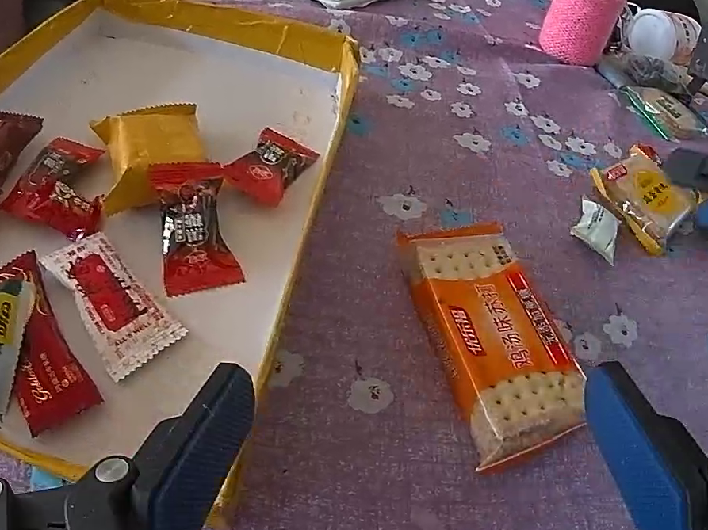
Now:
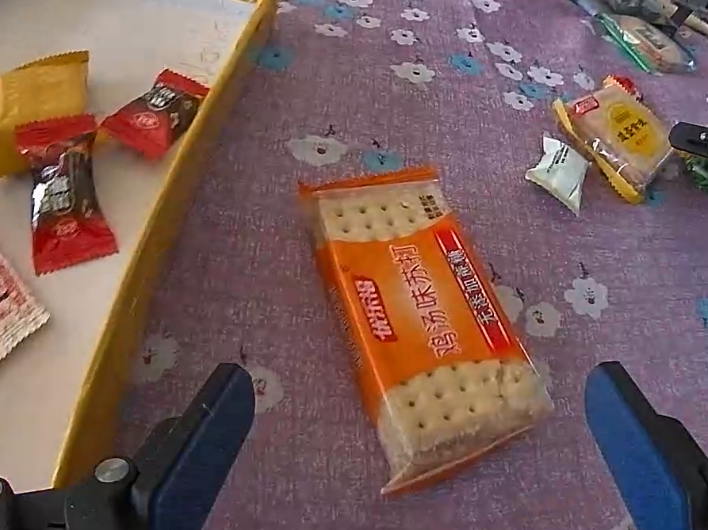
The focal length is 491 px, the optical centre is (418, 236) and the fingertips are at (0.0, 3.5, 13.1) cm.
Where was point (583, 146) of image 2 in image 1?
[615, 207]
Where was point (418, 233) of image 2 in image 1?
[494, 275]
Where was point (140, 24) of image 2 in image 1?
[232, 82]
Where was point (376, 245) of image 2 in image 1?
[463, 283]
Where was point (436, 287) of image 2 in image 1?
[511, 316]
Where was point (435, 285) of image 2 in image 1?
[510, 315]
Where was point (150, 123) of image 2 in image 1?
[264, 174]
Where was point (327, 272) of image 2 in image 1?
[425, 303]
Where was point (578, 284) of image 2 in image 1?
[614, 319]
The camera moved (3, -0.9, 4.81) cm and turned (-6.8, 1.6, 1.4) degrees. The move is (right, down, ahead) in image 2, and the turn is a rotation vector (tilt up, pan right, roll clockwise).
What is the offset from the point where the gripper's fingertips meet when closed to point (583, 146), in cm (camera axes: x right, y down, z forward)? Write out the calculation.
Match in image 1: (615, 207)
Lens distortion: too large to triangulate
Depth ≈ 26.7 cm
Right of the camera ≈ 9.5 cm
Down from the camera ≈ -5.2 cm
From the fingertips = (right, down, depth) - fingertips = (9.5, -5.2, 26.7) - (0.0, 3.5, 13.1) = (9.5, -8.7, 13.6) cm
Between the fingers? no
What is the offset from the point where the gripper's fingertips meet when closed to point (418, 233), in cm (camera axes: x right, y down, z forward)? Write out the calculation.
Match in image 1: (494, 275)
Lens distortion: small
Corrected for the turn = (494, 275) rotated by (6.8, -1.6, -1.4) degrees = (480, 215)
Parallax in x = 480 - 418 = 62 px
Pixels from centre = 480 - 418 = 62 px
Depth = (focal length × move right - pixels from centre × move ahead) / parallax = (491 × 3 - 62 × 4.81) / 62 = (1473 - 298.22) / 62 = 1174.78 / 62 = 18.9 cm
Right of the camera = (x - centre x) × depth / focal length = (418 - 418) × 18.9 / 491 = 0.0 cm
Down from the camera = (y - centre y) × depth / focal length = (233 - 236) × 18.9 / 491 = -0.1 cm
From the fingertips = (right, down, depth) - fingertips = (0.0, -0.1, 18.9) - (0.0, 3.5, 13.1) = (0.0, -3.6, 5.8) cm
Between the fingers? no
